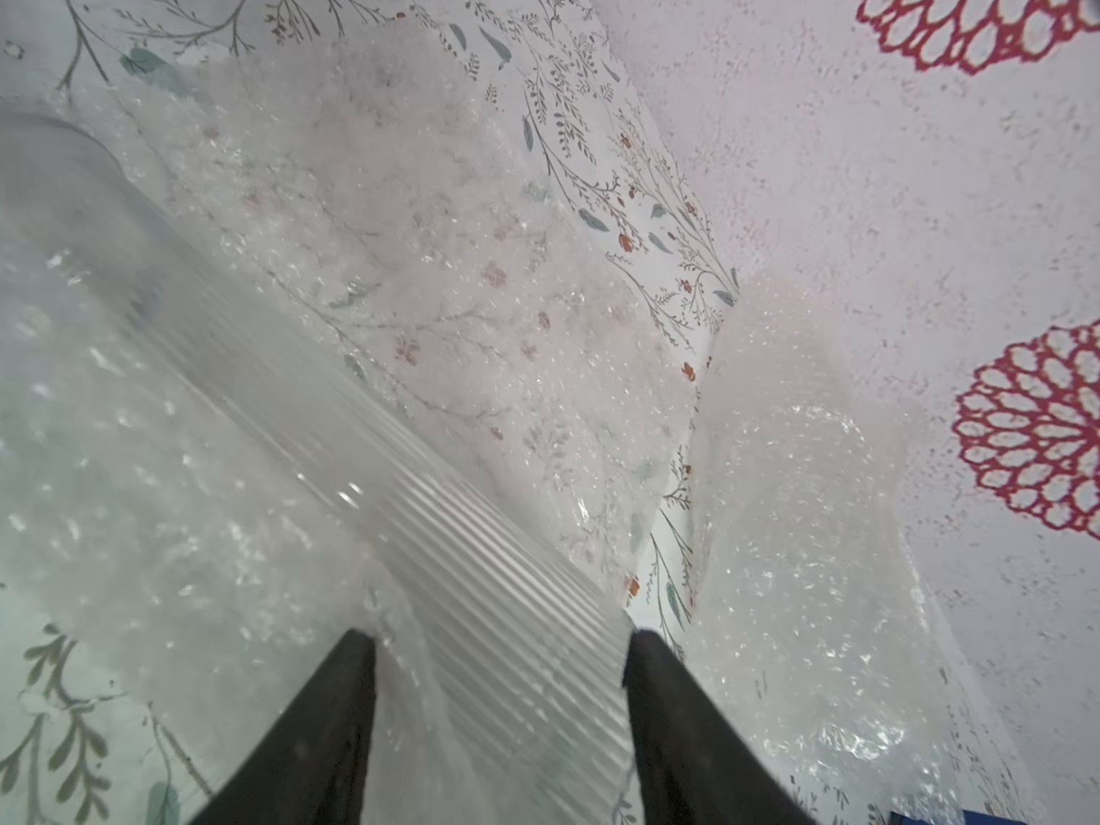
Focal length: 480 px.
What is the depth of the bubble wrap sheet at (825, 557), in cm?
24.2
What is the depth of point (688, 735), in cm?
6.8
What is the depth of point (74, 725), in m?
0.125
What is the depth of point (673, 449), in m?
0.323
